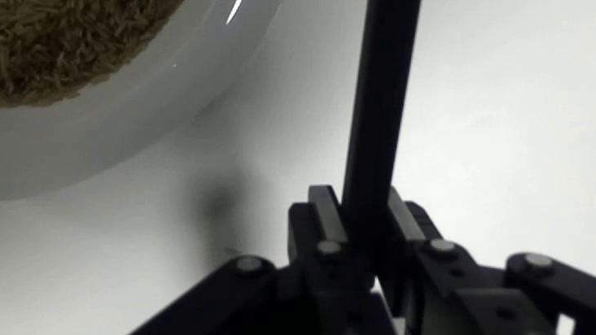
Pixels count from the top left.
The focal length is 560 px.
How far into the scene is pixel x=404, y=74, counting from the camera (cm)?
Answer:
It's roughly 13.9 cm from the lens.
How distant is pixel x=216, y=152 from pixel x=559, y=14 (cm)?
Answer:
It's about 17.7 cm.
Depth estimate for pixel x=120, y=202, please. [cm]
Answer:
Maybe 26.0 cm.
Depth to pixel x=397, y=171, please. [cm]
Answer:
Roughly 28.4 cm.
For the log: distance between pixel x=404, y=74 and pixel x=536, y=55 (cm)?
Answer:
Somewhere around 17.3 cm.
Compare pixel x=559, y=14 with pixel x=153, y=53: which one is closer to the camera?
Answer:
Should be pixel x=153, y=53.
What distance separates pixel x=536, y=55 from the camera (cm)?
Answer:
28.3 cm.
